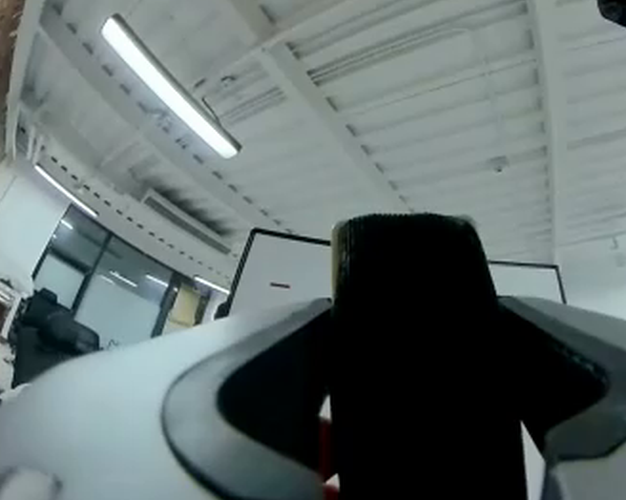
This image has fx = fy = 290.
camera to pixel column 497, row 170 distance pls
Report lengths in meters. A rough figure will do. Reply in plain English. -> Looking through the camera, pixel column 497, row 170 is about 2.00 meters away.
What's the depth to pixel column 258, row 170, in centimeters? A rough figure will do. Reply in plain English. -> From where the picture was taken, pixel column 258, row 170 is about 291 centimeters away.
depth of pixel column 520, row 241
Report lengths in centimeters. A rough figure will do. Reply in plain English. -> From the viewpoint of this photo, pixel column 520, row 241 is 299 centimeters away.
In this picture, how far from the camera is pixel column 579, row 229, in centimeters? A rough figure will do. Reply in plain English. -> In camera coordinates, pixel column 579, row 229 has a depth of 248 centimeters.
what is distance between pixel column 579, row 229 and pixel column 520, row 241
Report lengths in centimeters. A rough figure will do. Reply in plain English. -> The actual distance between pixel column 579, row 229 and pixel column 520, row 241 is close to 76 centimeters.
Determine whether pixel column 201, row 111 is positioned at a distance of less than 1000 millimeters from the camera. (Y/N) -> N.
